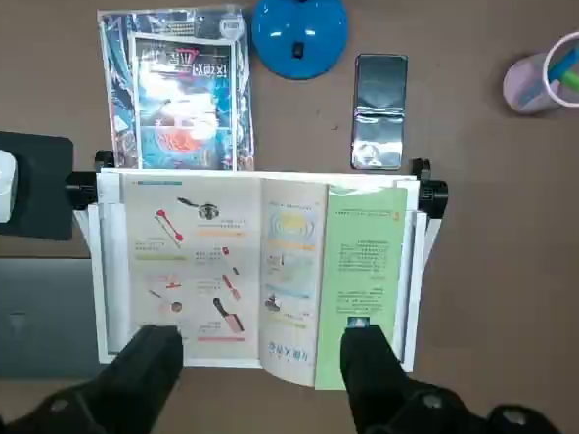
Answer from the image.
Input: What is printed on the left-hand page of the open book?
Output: The page bears small pictures of utensil-like objects, several of them red, alongside short lines of text.
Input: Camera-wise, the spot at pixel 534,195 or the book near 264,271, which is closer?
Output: The book near 264,271
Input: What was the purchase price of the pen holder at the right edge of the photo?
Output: The photo cannot show its price.
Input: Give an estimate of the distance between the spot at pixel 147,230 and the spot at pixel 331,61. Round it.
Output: 0.35 meters
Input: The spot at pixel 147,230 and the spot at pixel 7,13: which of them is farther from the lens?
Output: The spot at pixel 7,13
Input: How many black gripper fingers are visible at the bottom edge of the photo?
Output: Two gripper fingers.
